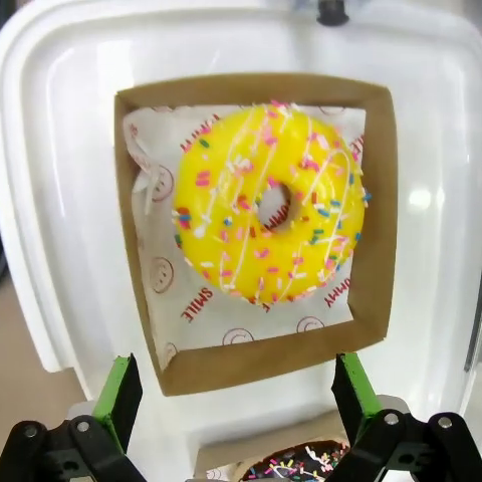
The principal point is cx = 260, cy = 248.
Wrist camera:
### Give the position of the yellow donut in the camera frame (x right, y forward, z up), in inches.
(0.0, 5.7, 1.6)

